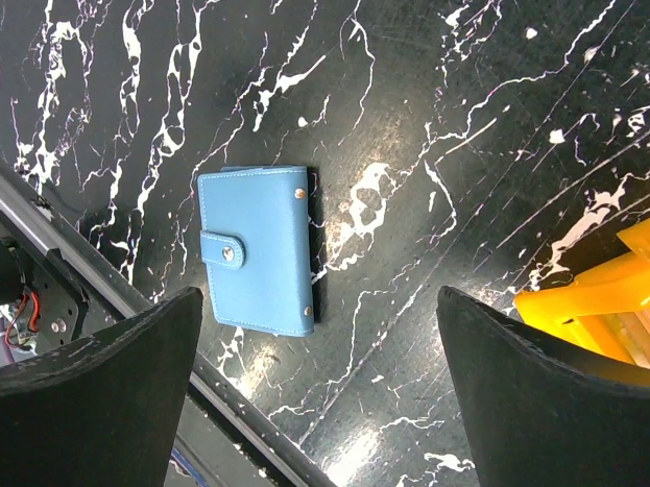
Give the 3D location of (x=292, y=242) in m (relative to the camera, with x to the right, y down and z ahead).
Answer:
(-0.019, -0.001, 0.243)

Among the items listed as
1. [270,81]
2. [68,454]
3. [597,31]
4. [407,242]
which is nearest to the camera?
[68,454]

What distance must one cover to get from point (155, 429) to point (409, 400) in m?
0.17

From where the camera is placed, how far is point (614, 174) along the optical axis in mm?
180

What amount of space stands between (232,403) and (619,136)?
29.9cm

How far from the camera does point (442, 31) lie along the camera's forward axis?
20.2 cm

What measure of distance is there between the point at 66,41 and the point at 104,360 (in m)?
0.35

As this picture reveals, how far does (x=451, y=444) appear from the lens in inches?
9.38

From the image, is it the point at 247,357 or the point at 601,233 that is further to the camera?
the point at 247,357

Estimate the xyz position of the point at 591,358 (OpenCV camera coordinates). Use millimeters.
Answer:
(54, 23, 82)

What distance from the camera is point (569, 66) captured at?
18.1cm

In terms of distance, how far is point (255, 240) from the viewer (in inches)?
10.08

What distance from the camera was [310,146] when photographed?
24.7cm

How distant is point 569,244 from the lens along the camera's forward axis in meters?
0.19

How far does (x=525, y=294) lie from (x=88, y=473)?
0.17 m

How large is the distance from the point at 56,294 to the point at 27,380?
1.226ft

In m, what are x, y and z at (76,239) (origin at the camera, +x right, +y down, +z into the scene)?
(-0.228, -0.004, 0.372)

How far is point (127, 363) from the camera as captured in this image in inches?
3.61

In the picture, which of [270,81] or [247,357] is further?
[247,357]

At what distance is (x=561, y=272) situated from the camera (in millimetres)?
196

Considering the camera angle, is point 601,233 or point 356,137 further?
point 356,137

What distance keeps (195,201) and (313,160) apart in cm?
10.2

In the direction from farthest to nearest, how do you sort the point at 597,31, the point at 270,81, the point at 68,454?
the point at 270,81 > the point at 597,31 > the point at 68,454
